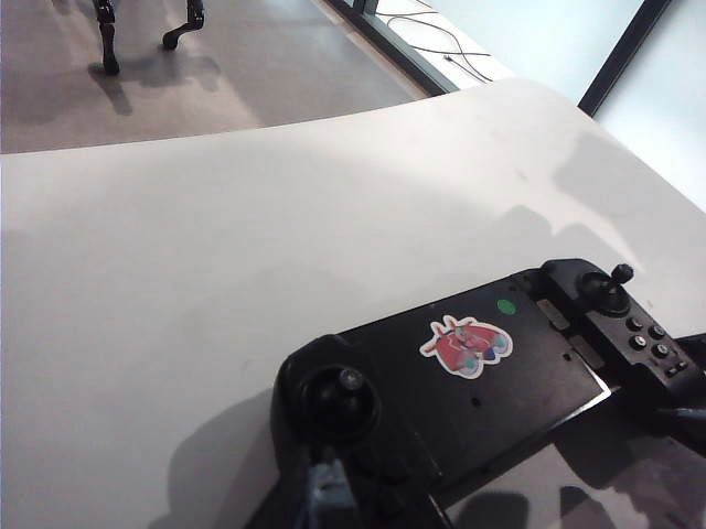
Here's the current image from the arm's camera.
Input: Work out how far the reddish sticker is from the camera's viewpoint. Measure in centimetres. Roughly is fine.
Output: 25
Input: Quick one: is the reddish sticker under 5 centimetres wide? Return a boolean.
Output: True
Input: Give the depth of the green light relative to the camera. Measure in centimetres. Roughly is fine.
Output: 27
